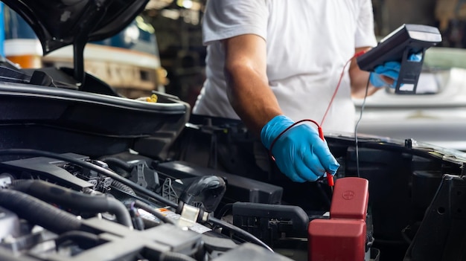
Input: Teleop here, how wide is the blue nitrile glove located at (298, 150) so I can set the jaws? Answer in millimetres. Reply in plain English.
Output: Side to side, the width of the blue nitrile glove located at (298, 150) is about 108mm.
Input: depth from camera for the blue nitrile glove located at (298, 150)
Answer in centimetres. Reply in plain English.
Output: Measured from the camera, the blue nitrile glove located at (298, 150) is 155.9cm away.
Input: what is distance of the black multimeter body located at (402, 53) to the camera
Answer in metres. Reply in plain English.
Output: Looking through the camera, the black multimeter body located at (402, 53) is about 1.959m away.
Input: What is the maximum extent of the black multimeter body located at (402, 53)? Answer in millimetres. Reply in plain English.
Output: The physical length of the black multimeter body located at (402, 53) comes to roughly 204mm.
